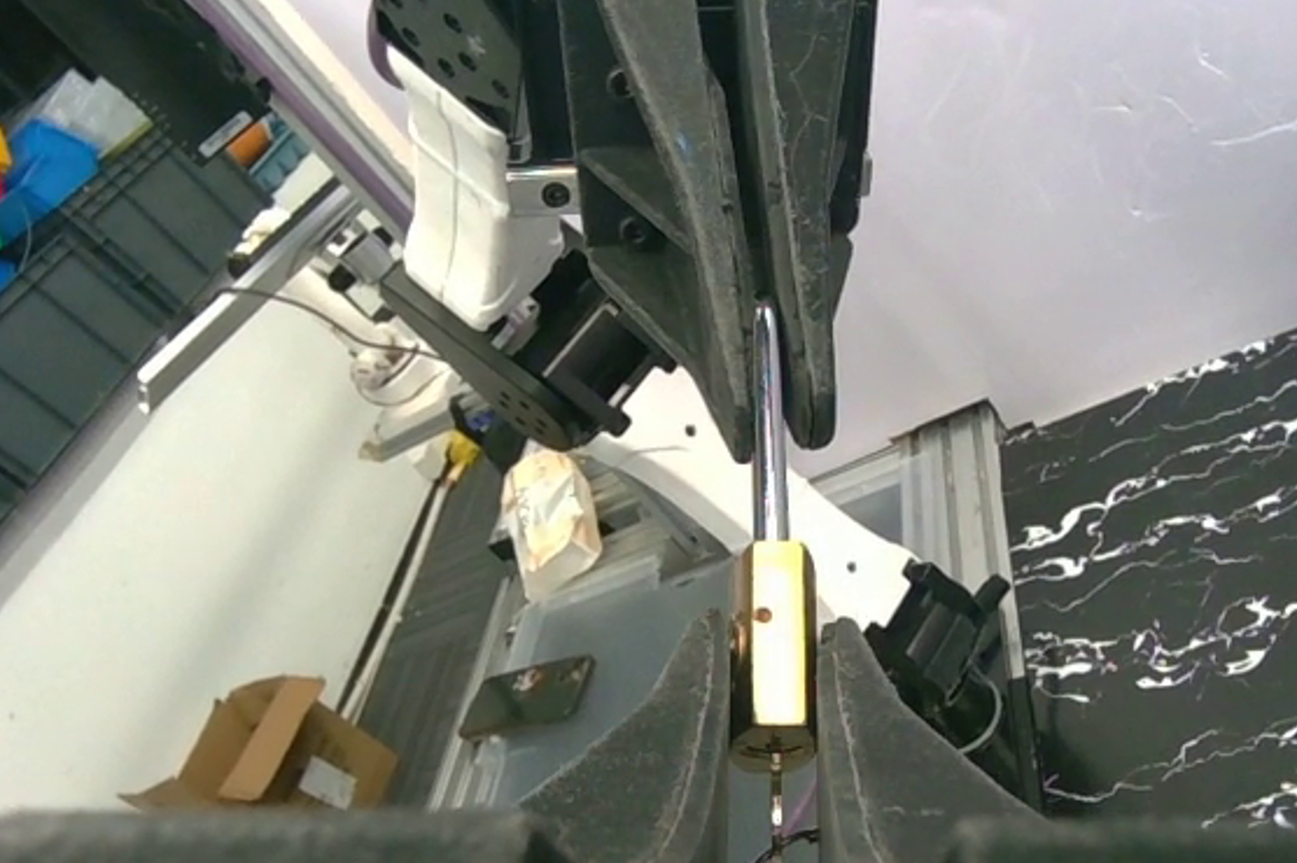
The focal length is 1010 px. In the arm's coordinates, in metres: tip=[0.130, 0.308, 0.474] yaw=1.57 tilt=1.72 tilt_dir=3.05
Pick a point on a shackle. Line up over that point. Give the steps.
Shackle: pixel (759, 437)
Where the gripper would land: (779, 636)
Error right in the image ≈ 0.005 m
Error up in the image ≈ 0.028 m
Image right, in the arm's axes = (cos(yaw), sin(yaw)) = (cos(1.57), sin(1.57)) = (0.001, 1.000)
Image up, in the arm's axes = (-sin(yaw), cos(yaw)) = (-1.000, 0.001)
Move = error right × image right + error up × image up = 0.005 × (0.001, 1.000) + 0.028 × (-1.000, 0.001) = (-0.028, 0.005) m
Target = tip + move = (0.130, 0.308) + (-0.028, 0.005) = (0.102, 0.313) m
Length of the move = √((-0.028)² + 0.005²) = 0.028 m
Lined up before the move (within 0.02 m)? 0.028 ≥ 0.02, so no
